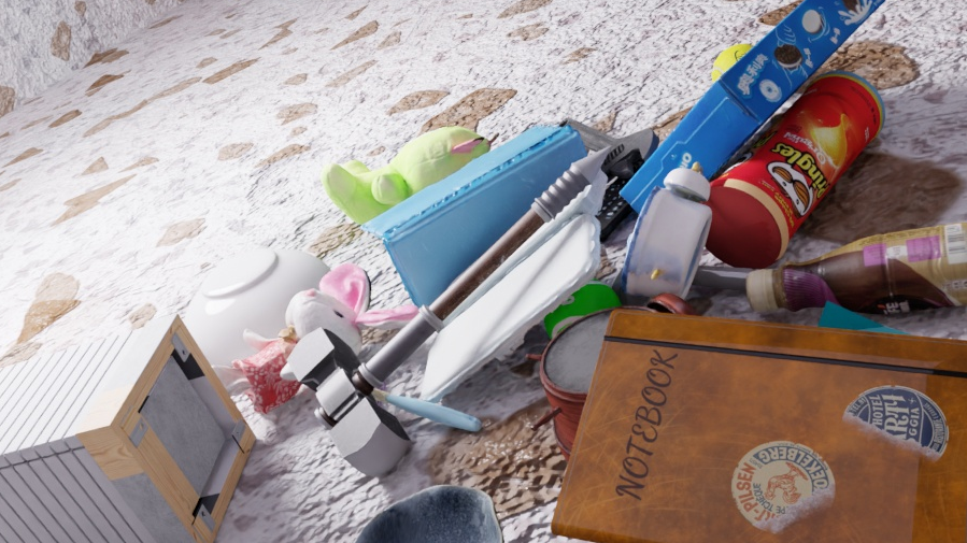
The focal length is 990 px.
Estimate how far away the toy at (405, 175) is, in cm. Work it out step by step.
Edge pixels: (337, 206), (473, 130)
True span ≈ 18.2 cm
Span in pixels = sqrt((473 - 337)^2 + (206 - 130)^2) = 156 px
Depth = focal length * true span / span in pixels = 990 * 18.2 / 156 = 115.5 cm
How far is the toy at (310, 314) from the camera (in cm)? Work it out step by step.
Edge pixels: (253, 409), (412, 305)
True span ≈ 17.7 cm
Span in pixels = sqrt((412 - 253)^2 + (409 - 305)^2) = 190 px
Depth = focal length * true span / span in pixels = 990 * 17.7 / 190 = 92.2 cm
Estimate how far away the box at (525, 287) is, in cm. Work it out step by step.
Edge pixels: (418, 395), (599, 222)
True span ≈ 21.7 cm
Span in pixels = sqrt((599 - 418)^2 + (395 - 222)^2) = 250 px
Depth = focal length * true span / span in pixels = 990 * 21.7 / 250 = 85.9 cm
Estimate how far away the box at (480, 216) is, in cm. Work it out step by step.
Edge pixels: (393, 265), (582, 139)
True span ≈ 23.6 cm
Span in pixels = sqrt((582 - 393)^2 + (265 - 139)^2) = 227 px
Depth = focal length * true span / span in pixels = 990 * 23.6 / 227 = 102.9 cm
